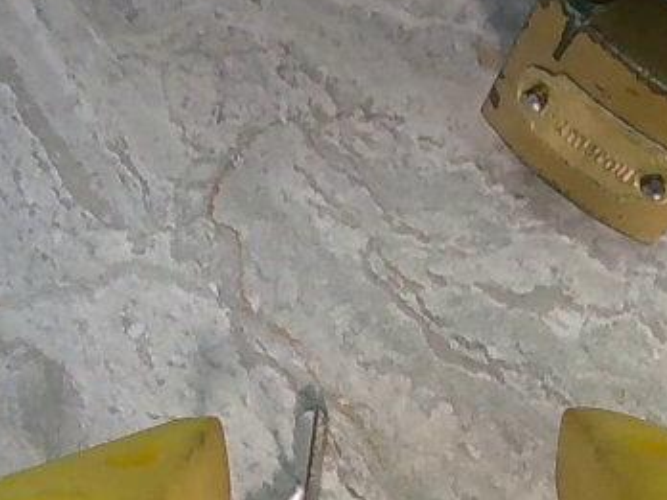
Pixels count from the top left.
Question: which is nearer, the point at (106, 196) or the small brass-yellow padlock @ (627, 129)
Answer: The small brass-yellow padlock @ (627, 129)

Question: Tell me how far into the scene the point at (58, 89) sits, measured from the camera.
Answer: 13.7 centimetres

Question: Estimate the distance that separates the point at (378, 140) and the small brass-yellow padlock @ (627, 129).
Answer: 4.0 centimetres

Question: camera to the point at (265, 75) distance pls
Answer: 12.2 centimetres

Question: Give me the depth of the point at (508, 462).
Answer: 11.3 centimetres

